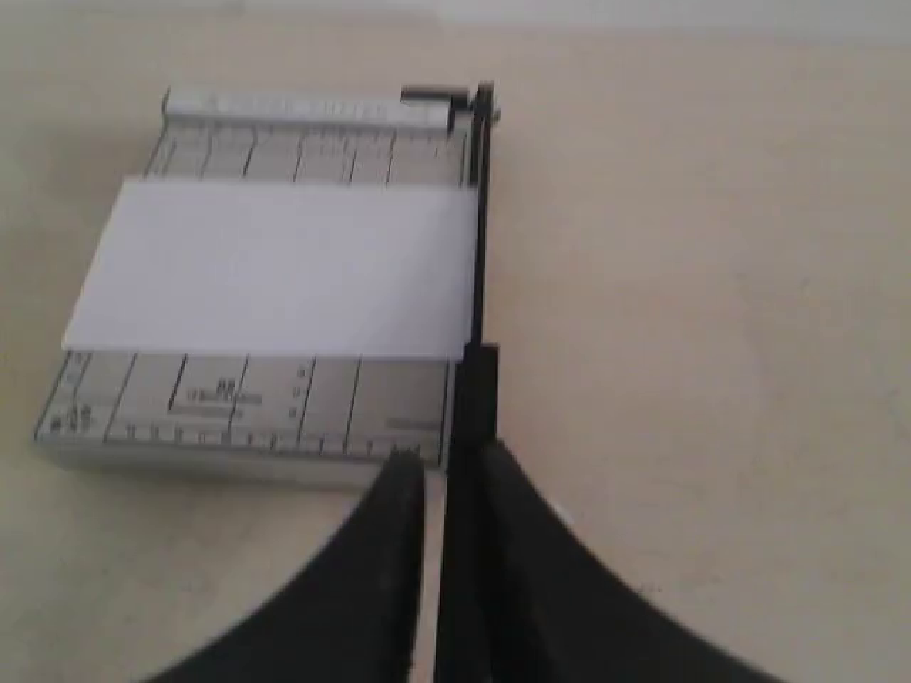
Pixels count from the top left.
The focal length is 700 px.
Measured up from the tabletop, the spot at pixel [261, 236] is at 37 millimeters.
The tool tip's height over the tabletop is 197 millimeters.
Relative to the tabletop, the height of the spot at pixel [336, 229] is 37 millimeters.
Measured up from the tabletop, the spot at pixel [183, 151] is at 37 millimeters.
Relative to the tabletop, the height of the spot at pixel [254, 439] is 36 millimeters.
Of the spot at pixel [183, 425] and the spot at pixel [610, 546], the spot at pixel [183, 425] is higher.
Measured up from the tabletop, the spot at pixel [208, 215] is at 37 millimeters.
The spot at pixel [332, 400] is 36 millimeters above the tabletop.
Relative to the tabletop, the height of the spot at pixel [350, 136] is 37 millimeters.
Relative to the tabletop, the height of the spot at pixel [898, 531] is 0 millimeters.
